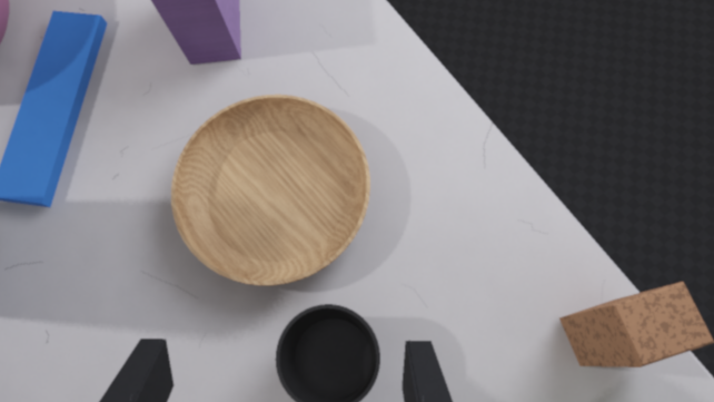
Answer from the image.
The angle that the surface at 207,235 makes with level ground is 33 deg.
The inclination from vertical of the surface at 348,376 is 90 deg.
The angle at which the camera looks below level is 72 deg.
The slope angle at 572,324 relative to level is 90 deg.
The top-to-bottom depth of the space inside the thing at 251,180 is 0.014 m.
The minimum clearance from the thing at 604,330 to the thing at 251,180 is 0.093 m.
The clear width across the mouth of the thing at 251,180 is 0.087 m.
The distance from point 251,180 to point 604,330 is 0.161 m.
